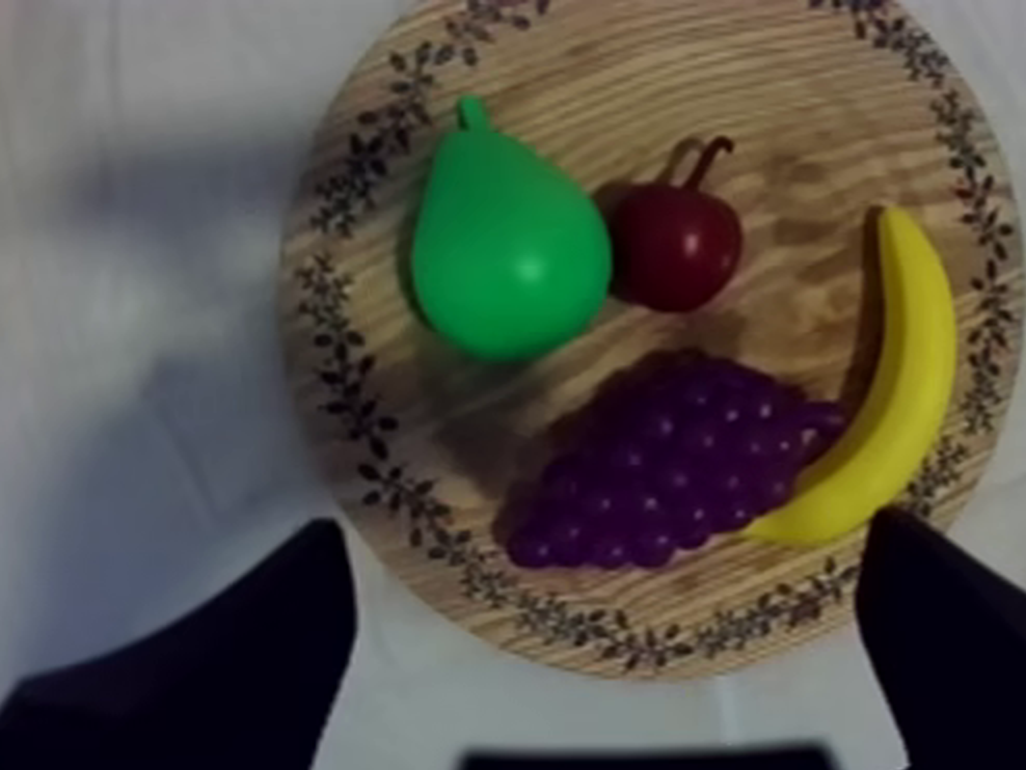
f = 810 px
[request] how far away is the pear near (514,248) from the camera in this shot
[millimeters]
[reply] 258 mm
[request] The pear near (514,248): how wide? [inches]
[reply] 3.0 in
